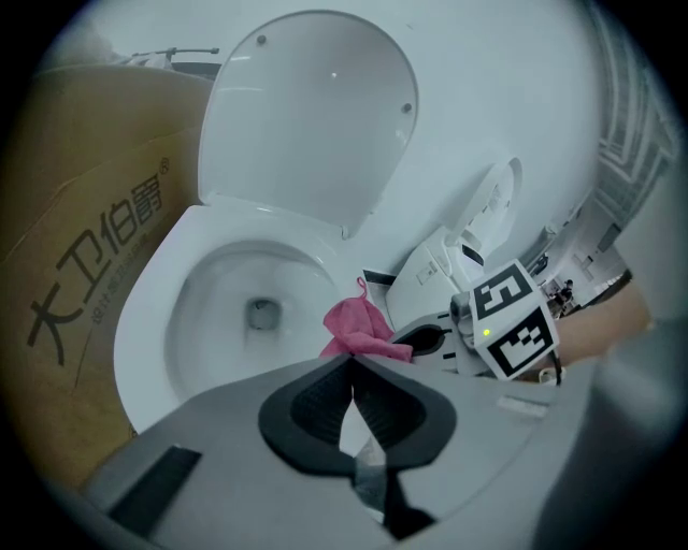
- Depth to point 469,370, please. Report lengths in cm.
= 11.0
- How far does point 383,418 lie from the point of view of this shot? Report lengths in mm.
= 72
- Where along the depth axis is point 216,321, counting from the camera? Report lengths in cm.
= 27.2
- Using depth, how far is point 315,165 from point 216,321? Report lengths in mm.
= 365
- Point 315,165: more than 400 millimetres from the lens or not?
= No
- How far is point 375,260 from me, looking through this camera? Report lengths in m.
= 0.873
